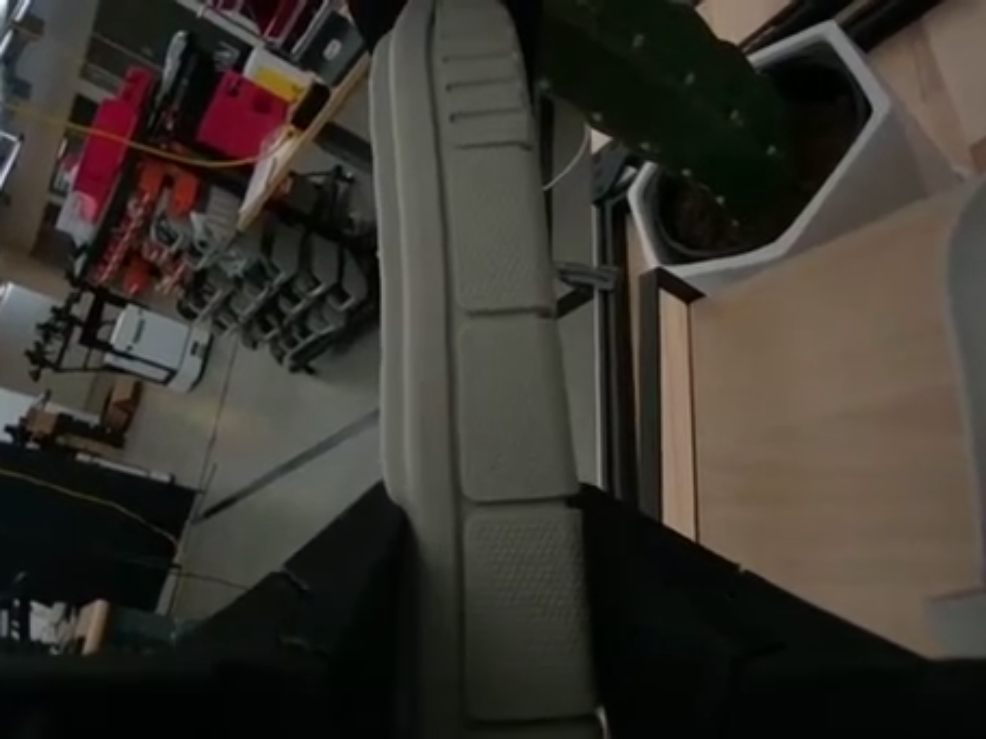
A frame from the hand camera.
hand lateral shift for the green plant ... Right 3.7 in
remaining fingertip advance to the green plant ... 9.3 in
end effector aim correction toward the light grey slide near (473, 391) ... Left 0.1 in; up 1.0 in
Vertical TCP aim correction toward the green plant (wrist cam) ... Up
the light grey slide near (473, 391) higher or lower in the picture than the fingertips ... Higher
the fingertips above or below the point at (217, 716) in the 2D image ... Above
